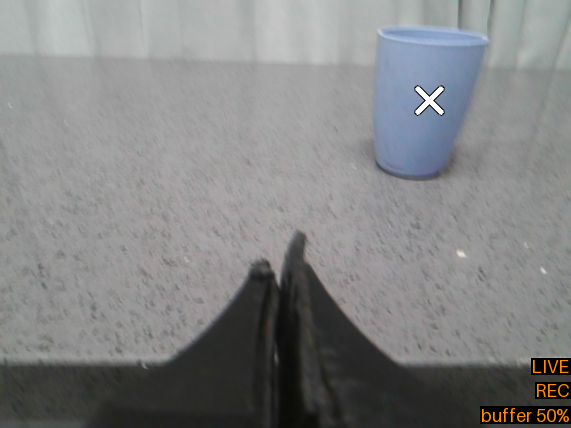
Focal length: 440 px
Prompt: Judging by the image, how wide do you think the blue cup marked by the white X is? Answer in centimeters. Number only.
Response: 7.0

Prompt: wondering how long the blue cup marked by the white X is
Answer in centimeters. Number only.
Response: 12.1

